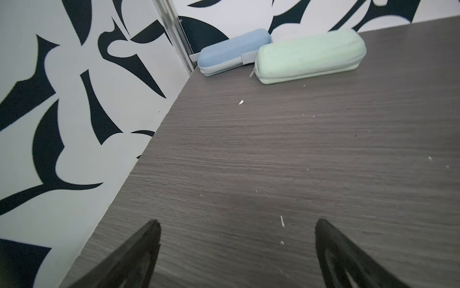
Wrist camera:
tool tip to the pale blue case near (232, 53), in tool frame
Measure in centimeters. 0 right, then 9 up, then 35 forward
